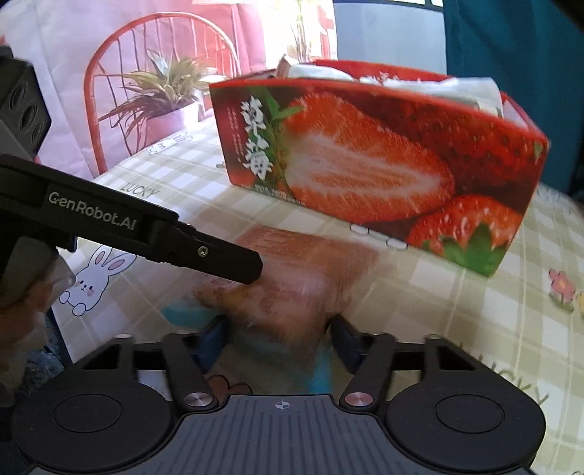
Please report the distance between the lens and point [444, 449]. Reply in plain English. Somewhere near 4 centimeters.
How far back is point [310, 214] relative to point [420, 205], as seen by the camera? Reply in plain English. It's 8 centimeters deeper.
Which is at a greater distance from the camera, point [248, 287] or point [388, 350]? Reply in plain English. Point [248, 287] lies farther out.
